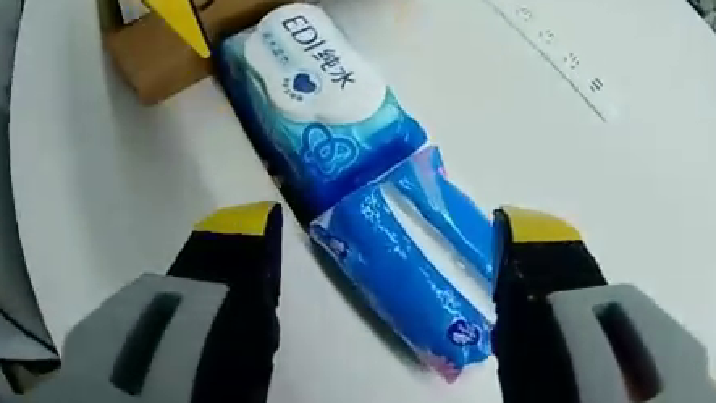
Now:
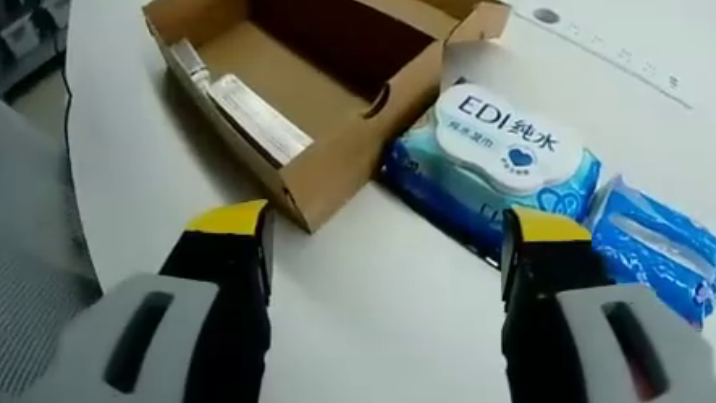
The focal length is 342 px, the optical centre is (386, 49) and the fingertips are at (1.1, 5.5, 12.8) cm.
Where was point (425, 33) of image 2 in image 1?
out of view
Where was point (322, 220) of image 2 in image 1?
[159, 96]
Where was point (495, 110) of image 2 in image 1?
[313, 34]
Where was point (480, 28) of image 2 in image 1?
out of view
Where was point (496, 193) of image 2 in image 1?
[271, 110]
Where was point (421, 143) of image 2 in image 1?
[235, 44]
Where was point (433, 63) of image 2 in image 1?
out of view
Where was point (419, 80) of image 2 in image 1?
out of view
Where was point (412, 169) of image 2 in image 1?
[228, 68]
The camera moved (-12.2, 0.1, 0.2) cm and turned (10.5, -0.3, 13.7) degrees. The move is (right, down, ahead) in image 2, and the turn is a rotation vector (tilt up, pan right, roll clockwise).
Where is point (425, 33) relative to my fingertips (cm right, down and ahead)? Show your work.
Same point in image 1: out of view, so can't triangulate
Estimated depth ≈ 26.0 cm
Right of the camera = (x - centre x) × depth / focal length = (425 - 386) × 26.0 / 342 = 3.0 cm
Down from the camera = (y - centre y) × depth / focal length = (33 - 49) × 26.0 / 342 = -1.2 cm
Offset = (right, down, depth) - fingertips = (3.0, -1.2, 26.0) - (1.1, 5.5, 12.8) = (1.9, -6.7, 13.2) cm
If I closed now, would that point be between the fingertips? no
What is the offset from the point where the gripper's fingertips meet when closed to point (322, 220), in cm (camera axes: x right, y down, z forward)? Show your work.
Same point in image 1: (159, 96)
Lens distortion: too large to triangulate
Estimated depth ≈ 21.9 cm
Right of the camera ≈ -4.6 cm
Down from the camera ≈ 12.2 cm
Offset = (right, down, depth) - fingertips = (-4.6, 12.2, 21.9) - (1.1, 5.5, 12.8) = (-5.7, 6.7, 9.1) cm
If I closed now, would that point be between the fingertips? no
